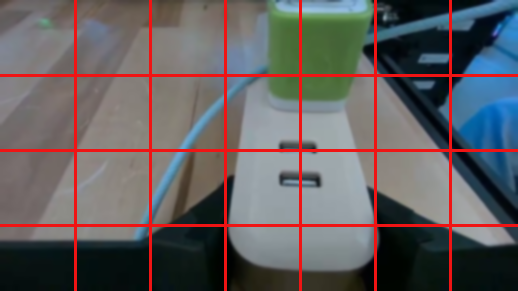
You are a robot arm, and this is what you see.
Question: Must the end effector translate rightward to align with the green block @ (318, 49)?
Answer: yes

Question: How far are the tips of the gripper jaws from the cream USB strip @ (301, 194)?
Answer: 2.9 centimetres

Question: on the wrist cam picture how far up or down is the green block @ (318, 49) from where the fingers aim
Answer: up 5.7 centimetres

